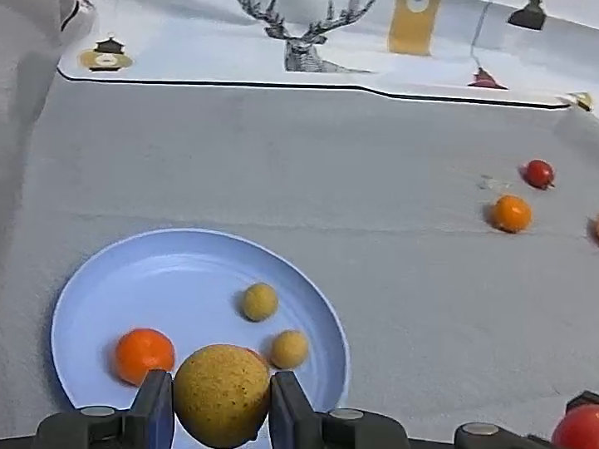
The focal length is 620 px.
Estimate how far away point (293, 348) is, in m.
0.413
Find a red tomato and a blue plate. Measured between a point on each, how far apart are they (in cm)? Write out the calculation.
Red tomato: pixel (590, 432), depth ≈ 16.8 cm
Blue plate: pixel (179, 282), depth ≈ 45.2 cm
Offset across the image ≈ 15.4 cm
Depth offset = 45.2 - 16.8 = 28.4 cm
Straight-line distance = √(offset across the image² + depth offset²) = √(15.4² + 28.4²) = 32.3 cm
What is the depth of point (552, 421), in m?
0.425
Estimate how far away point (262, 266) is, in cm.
46.4
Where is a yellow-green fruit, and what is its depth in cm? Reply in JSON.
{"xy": [221, 387], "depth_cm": 13.6}
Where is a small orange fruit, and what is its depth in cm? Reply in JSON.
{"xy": [512, 214], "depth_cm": 56.4}
